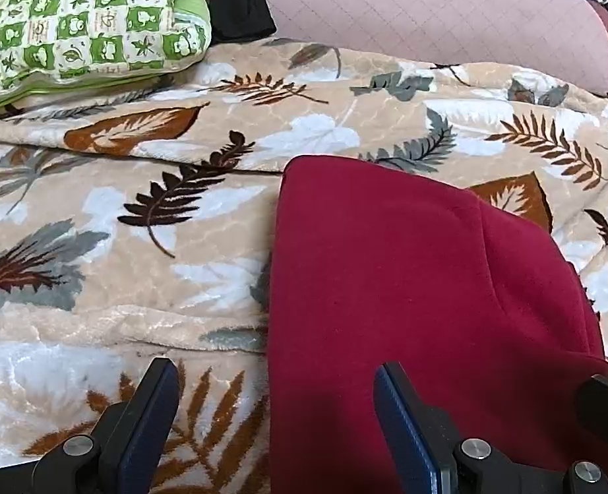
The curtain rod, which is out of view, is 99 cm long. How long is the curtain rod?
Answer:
99 cm
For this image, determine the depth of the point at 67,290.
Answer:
It's about 25.3 centimetres away.
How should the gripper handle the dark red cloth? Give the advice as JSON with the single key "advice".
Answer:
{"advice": "Pinch an edge or fold of the cloth gently, then lift slowly so it doesn't pull the bedding along with it."}
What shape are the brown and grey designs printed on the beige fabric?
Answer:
Leaf shapes
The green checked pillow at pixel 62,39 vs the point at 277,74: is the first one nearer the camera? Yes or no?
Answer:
Yes
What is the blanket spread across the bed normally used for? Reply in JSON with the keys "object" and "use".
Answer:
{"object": "blanket", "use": "keeping a person warm in bed"}
